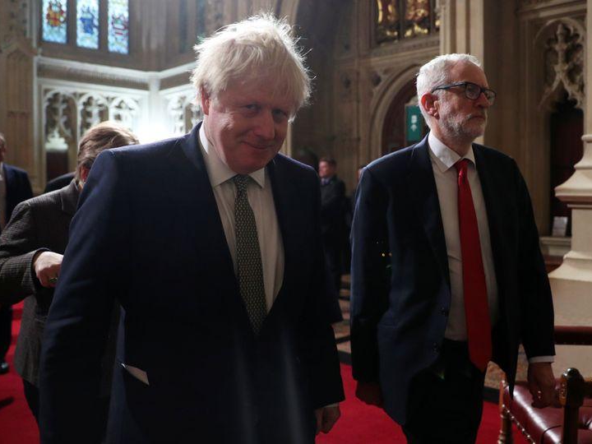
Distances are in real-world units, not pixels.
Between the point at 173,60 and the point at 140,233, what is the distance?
11.6 m

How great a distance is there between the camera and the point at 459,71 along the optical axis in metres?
1.83

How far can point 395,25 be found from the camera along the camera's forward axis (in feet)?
30.2

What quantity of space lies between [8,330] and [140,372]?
141 inches

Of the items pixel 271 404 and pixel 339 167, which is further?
pixel 339 167

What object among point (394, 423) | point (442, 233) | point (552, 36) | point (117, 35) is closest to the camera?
point (442, 233)

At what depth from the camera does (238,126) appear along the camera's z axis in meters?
1.23

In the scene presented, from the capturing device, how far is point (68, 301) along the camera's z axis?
1.20 m

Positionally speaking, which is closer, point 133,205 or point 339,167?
point 133,205

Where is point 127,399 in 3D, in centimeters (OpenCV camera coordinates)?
(-33, 35, 124)

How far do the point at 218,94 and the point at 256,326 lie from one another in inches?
19.0

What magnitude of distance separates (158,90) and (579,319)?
34.1ft

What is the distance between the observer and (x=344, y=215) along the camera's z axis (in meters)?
6.78

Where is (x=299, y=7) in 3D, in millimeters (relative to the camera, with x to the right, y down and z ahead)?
(55, -3170, 9351)

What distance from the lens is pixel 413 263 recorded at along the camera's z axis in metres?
1.84

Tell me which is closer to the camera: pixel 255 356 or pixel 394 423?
pixel 255 356

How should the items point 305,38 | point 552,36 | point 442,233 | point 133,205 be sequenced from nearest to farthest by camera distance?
point 133,205 < point 442,233 < point 552,36 < point 305,38

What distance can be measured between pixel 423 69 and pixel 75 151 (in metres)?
10.7

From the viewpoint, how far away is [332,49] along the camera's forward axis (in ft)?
32.6

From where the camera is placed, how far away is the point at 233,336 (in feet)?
4.12

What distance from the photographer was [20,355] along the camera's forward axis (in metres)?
1.98

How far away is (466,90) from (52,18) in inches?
445

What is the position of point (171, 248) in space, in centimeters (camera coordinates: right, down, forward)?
(-25, 5, 124)
